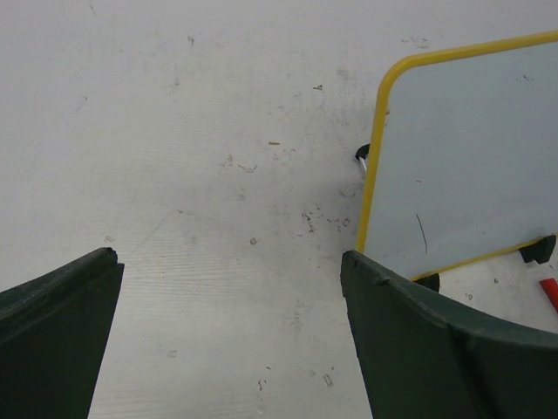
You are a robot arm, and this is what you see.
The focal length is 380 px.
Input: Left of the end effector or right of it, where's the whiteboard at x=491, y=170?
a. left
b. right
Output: b
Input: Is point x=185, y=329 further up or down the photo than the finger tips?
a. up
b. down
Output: b
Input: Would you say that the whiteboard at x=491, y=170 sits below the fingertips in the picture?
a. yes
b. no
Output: b
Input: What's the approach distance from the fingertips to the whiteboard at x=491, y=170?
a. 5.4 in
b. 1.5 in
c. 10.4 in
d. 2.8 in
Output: a
